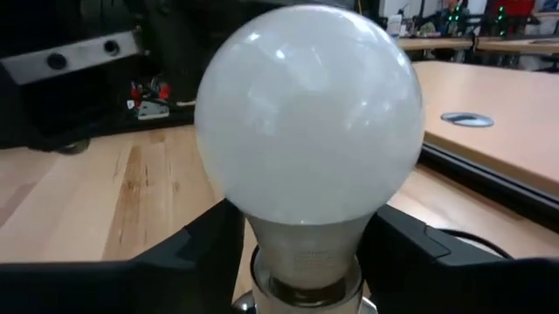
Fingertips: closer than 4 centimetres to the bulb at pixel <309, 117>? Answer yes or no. no
